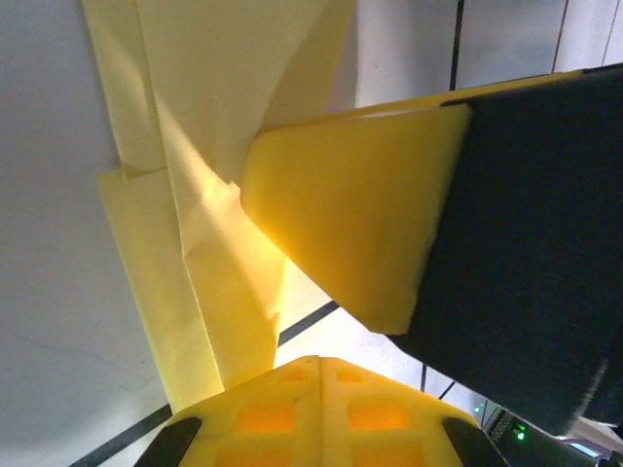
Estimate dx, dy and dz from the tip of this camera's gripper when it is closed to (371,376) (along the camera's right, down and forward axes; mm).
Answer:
(11, -5, -14)

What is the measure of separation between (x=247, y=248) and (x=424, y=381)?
13.5cm

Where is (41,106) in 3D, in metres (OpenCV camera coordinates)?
(-0.035, -0.017, 0.050)

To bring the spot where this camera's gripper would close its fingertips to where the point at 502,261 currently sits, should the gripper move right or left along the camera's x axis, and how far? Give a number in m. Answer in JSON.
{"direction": "right", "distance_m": 0.024}

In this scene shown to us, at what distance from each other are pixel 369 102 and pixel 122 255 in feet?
0.22

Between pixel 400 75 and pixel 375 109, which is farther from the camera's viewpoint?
pixel 400 75

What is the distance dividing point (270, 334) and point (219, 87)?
0.06 meters

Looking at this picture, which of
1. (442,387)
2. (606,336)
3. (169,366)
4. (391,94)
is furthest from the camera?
(442,387)

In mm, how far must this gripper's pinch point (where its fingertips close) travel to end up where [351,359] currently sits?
35

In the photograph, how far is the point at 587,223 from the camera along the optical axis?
48 millimetres

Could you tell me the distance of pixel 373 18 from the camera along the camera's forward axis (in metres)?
0.09

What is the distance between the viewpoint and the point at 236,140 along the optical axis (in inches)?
2.83

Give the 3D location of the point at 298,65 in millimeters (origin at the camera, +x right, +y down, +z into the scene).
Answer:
(-2, -34, 77)

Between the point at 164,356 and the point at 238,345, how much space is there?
1.7 cm

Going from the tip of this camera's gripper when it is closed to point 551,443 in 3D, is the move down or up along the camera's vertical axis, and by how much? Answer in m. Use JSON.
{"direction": "down", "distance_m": 0.130}

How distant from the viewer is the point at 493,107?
4.6 centimetres

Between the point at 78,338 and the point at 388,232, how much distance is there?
52 millimetres

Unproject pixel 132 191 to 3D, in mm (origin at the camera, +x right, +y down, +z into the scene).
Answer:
(-28, -7, 61)

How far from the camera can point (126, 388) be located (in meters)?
0.07

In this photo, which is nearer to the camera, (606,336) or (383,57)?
(606,336)

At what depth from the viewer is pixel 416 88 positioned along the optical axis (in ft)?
0.36

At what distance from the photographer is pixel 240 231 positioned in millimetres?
78

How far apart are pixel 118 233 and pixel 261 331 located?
0.04 metres

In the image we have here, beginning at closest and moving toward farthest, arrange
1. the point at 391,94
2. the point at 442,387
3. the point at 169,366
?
the point at 169,366, the point at 391,94, the point at 442,387

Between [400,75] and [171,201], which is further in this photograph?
[400,75]

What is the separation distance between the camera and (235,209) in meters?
0.08

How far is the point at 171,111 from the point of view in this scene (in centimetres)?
6.2
